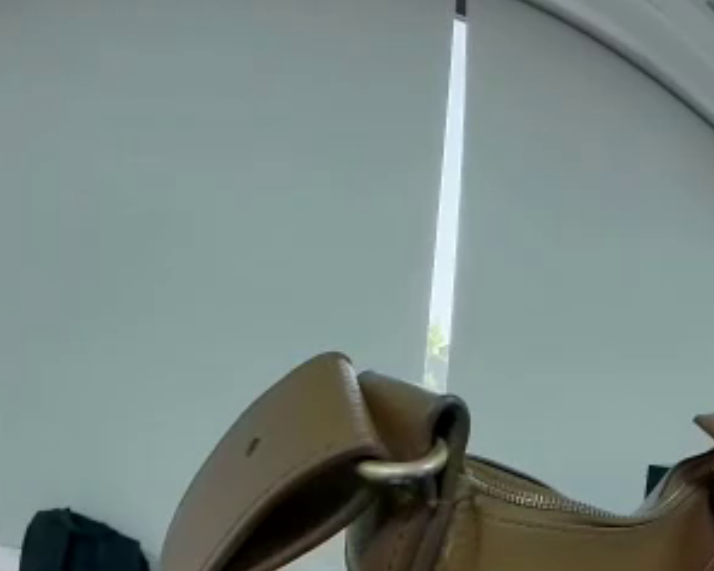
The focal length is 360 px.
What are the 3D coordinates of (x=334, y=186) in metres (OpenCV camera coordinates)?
(-0.050, -0.214, 0.816)

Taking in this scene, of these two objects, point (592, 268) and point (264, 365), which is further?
point (592, 268)

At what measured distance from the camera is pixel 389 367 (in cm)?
72.2

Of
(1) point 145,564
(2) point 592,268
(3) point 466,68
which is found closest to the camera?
(1) point 145,564

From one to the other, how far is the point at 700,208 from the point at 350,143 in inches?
53.06

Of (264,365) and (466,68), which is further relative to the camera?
(466,68)

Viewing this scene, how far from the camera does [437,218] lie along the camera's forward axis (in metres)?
0.84

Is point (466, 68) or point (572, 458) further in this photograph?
point (466, 68)

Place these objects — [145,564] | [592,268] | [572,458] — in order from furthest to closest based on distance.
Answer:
[592,268], [572,458], [145,564]

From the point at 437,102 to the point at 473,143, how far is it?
144mm

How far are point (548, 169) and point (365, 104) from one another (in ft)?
1.67

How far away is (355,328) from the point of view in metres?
0.74

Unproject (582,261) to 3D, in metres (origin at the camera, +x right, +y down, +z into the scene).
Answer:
(0.593, -0.094, 0.885)

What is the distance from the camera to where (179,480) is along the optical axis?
60.1 centimetres

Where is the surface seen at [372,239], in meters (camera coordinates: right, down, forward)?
(0.032, -0.098, 0.798)

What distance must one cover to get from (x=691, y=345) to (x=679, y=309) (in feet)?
0.45

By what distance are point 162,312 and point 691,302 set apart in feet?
5.01

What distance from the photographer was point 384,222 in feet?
2.67

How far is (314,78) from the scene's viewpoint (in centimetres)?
88.7

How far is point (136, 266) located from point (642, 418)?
131.8 centimetres

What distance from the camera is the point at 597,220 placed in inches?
36.84

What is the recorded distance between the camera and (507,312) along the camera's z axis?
0.80 metres

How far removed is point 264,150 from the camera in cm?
81.1
